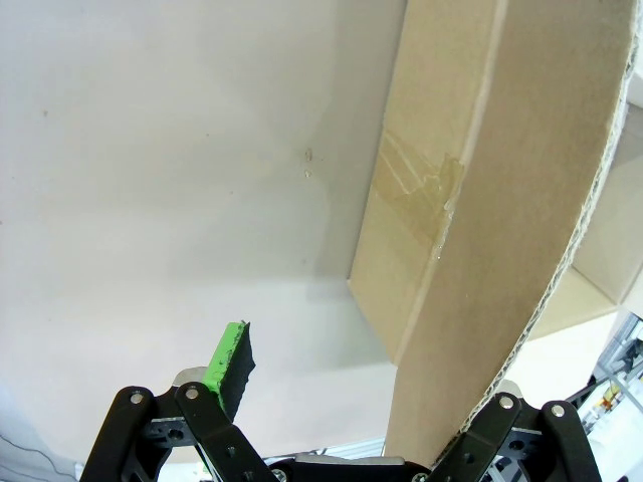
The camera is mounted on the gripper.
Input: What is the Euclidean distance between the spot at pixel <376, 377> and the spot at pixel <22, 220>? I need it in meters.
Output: Just about 0.401 m.
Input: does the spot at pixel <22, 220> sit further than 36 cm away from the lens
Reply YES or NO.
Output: NO
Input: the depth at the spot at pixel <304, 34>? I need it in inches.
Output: The camera is 8.4 in from the spot at pixel <304, 34>.
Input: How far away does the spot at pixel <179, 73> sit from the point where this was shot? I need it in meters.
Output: Roughly 0.203 m from the viewpoint.
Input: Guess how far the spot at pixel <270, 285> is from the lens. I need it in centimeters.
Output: I'd say 30.6 cm.
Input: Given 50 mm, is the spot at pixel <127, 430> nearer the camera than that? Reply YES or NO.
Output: NO
